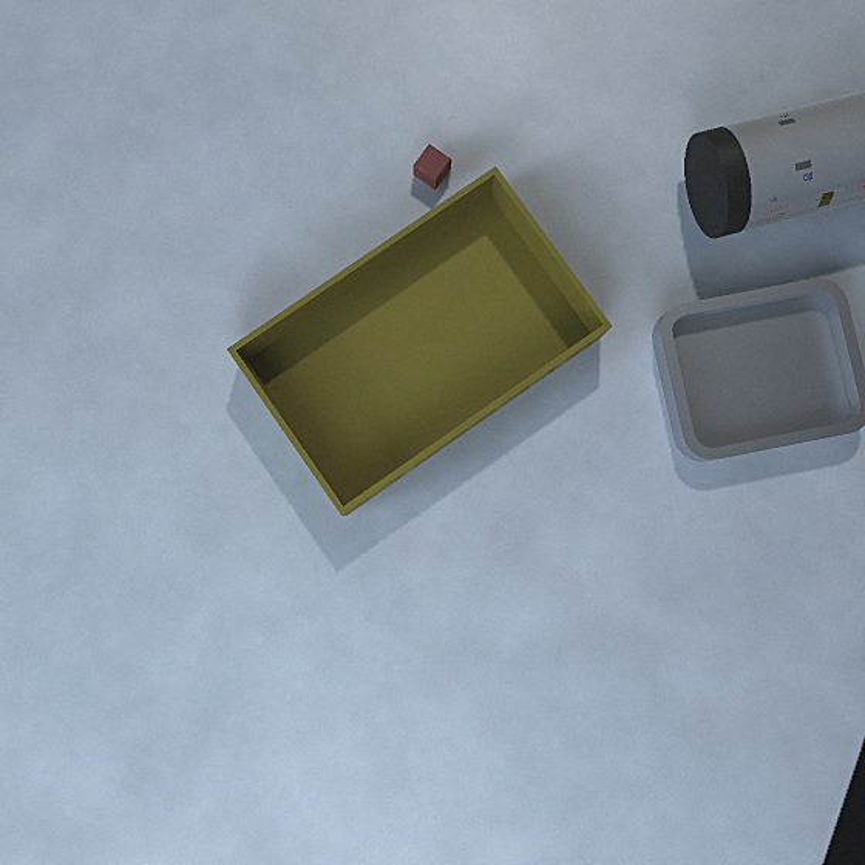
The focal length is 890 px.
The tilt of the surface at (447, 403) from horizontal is 0 deg.
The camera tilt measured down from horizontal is 85 deg.
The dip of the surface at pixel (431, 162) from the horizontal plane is 0 deg.
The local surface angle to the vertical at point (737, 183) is 70 deg.
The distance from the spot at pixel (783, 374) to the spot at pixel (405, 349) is 10 inches.
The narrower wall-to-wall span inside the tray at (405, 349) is 5 inches.
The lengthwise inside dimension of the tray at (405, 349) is 8 inches.
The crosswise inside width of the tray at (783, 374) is 3 inches.
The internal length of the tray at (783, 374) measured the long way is 4 inches.
